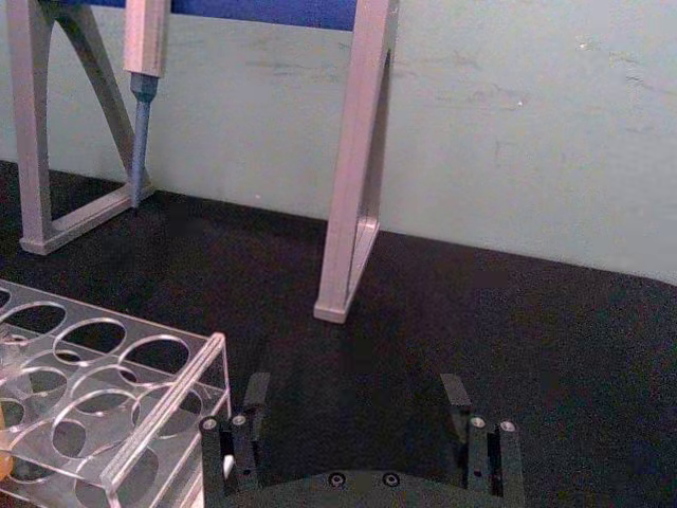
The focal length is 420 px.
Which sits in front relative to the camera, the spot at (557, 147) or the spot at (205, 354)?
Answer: The spot at (205, 354).
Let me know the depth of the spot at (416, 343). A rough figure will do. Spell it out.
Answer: Thirty-two centimetres.
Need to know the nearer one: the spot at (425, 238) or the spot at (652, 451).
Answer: The spot at (652, 451).
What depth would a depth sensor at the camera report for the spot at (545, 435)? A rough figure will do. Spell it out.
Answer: Twenty-six centimetres.
